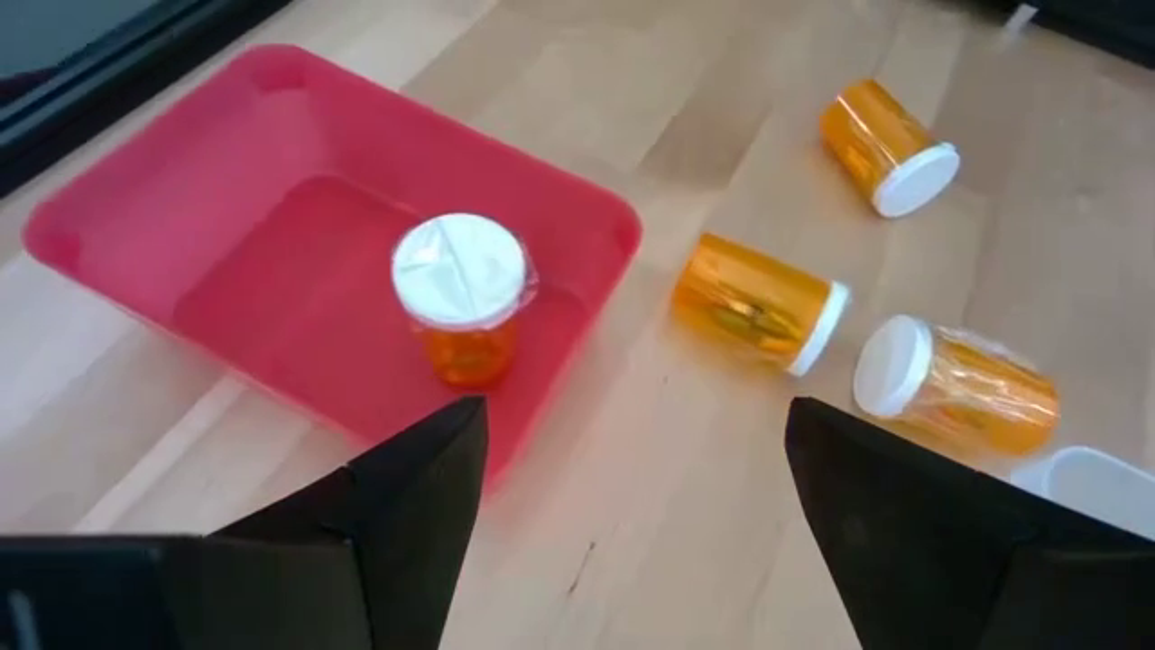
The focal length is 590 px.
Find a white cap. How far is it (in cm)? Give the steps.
Position in the image: (459, 255)
Edge pixels: (392, 271), (526, 271)
Apparent size = 526 - 392 = 134 px
Real size ~ 4.5 cm
Depth = focal length * real size / apparent size = 590 * 4.5 / 134 = 19.8 cm
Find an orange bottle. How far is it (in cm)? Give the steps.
Position in the image: (899, 163)
Edge pixels: (837, 100), (934, 197)
Apparent size = sqrt((934 - 837)**2 + (197 - 100)**2) = 137 px
Real size ~ 7.6 cm
Depth = focal length * real size / apparent size = 590 * 7.6 / 137 = 32.7 cm
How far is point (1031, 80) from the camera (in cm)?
40.7
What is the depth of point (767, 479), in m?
0.25
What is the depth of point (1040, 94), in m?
0.40
